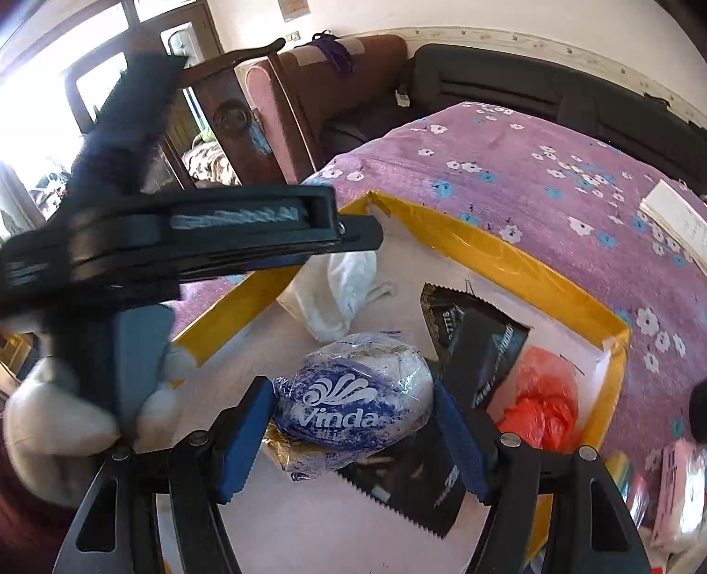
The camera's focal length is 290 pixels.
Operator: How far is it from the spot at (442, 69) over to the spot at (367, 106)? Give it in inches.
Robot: About 17.9 inches apart.
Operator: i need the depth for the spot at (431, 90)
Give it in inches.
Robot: Around 47.2 inches.
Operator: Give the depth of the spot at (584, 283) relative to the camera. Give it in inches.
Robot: Looks like 7.3 inches.
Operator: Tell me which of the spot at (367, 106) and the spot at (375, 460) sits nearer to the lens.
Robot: Should be the spot at (375, 460).
